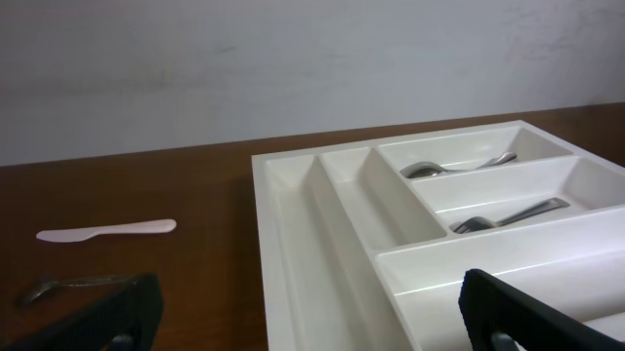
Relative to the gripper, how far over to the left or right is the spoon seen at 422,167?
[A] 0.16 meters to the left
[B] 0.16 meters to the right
[B]
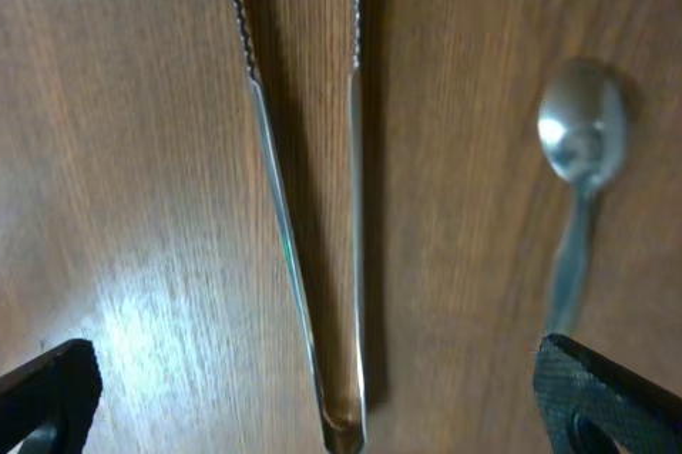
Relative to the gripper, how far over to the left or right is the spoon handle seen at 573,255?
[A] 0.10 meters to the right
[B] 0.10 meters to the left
[A]
